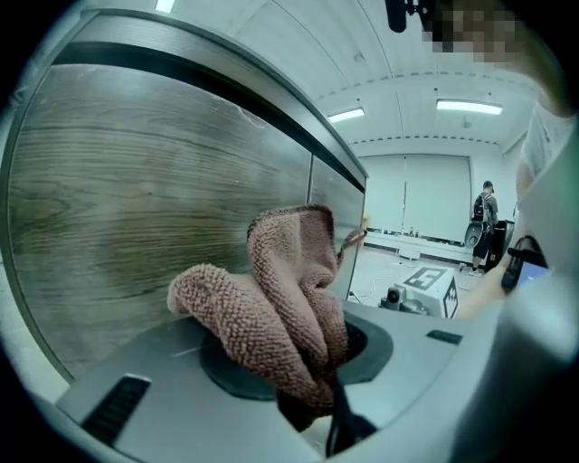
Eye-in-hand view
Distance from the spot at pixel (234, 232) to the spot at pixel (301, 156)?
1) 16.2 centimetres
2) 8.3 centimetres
1
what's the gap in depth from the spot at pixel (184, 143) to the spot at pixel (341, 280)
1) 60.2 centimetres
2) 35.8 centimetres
2
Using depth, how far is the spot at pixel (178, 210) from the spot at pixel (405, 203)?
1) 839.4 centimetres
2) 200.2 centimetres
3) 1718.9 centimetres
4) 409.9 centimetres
4
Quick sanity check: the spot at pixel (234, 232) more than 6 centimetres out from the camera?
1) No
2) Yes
2
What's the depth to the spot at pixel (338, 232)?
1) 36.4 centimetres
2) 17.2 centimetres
1
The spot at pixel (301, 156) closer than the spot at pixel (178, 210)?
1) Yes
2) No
2
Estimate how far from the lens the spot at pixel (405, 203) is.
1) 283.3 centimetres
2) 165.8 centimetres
1
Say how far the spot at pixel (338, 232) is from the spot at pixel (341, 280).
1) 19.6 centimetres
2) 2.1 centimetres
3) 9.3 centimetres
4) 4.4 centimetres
1
